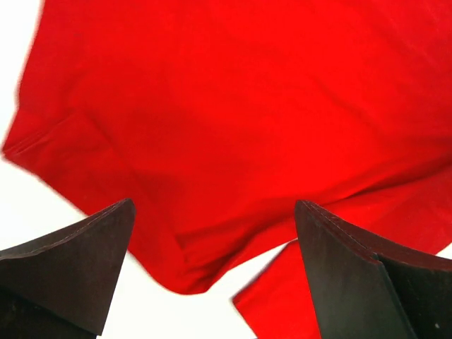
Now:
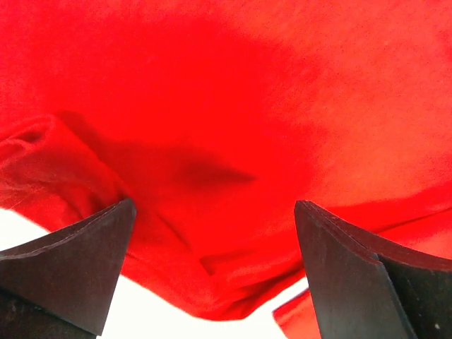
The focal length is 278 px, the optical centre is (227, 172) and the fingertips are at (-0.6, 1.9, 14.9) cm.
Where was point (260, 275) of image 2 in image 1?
[220, 251]
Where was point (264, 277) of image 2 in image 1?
[222, 254]
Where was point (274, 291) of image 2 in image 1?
[227, 267]
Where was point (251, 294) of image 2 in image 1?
[211, 270]
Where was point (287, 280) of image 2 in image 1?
[237, 257]
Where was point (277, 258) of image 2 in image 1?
[234, 237]
